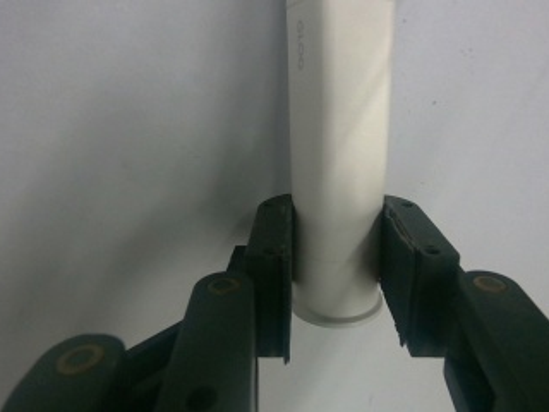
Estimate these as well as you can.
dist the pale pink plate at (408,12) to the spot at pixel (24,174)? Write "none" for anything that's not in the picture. none
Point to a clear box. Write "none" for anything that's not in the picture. none
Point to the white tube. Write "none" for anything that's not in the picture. (338,155)
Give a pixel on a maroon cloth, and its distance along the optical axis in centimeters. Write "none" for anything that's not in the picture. none
